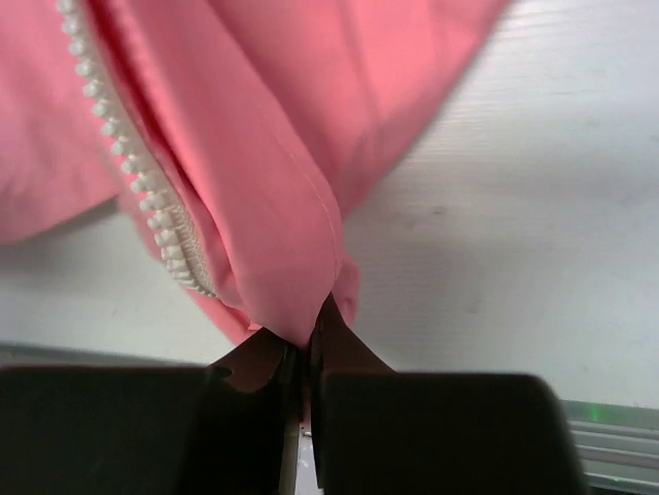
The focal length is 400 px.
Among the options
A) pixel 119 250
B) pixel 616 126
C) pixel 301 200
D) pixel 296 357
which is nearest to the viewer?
pixel 296 357

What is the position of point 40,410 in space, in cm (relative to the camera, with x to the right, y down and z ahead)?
(-2.3, 1.3, 3.2)

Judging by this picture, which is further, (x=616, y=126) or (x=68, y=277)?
(x=68, y=277)

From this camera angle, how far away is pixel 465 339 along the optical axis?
0.22 metres

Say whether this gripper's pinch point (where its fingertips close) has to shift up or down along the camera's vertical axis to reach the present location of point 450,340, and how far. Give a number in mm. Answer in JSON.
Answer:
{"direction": "down", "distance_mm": 31}

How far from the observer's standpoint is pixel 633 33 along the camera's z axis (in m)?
0.15

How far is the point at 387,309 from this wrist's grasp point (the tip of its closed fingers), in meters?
0.08

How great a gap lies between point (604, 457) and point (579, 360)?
0.216 feet

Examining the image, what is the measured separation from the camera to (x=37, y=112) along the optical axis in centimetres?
20.3

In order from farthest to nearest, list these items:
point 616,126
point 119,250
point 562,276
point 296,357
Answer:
point 119,250 → point 562,276 → point 616,126 → point 296,357

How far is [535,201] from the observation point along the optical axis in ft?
0.59

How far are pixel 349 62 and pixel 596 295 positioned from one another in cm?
15.6

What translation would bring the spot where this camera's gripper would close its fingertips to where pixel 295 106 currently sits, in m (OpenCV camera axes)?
(-0.009, -0.080, 0.026)

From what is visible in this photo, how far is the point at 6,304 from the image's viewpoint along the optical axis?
0.31 m

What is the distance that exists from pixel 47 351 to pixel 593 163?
38.6cm

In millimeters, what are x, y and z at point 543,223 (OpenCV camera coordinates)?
(98, -14, 184)

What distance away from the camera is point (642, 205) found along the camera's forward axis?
0.559 ft

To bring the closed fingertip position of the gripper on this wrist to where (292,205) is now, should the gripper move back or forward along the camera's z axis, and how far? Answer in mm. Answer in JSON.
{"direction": "back", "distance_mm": 28}

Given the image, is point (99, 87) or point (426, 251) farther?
point (426, 251)

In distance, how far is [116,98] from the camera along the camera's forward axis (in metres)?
0.13

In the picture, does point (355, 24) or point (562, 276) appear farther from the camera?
point (562, 276)

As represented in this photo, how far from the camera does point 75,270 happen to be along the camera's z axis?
0.28 m

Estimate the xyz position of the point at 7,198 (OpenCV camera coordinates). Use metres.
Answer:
(-0.179, -0.031, 0.222)

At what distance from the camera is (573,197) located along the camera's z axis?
176 millimetres

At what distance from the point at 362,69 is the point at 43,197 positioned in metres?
0.19

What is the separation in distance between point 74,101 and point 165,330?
0.15 meters

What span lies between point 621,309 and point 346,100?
0.16 m
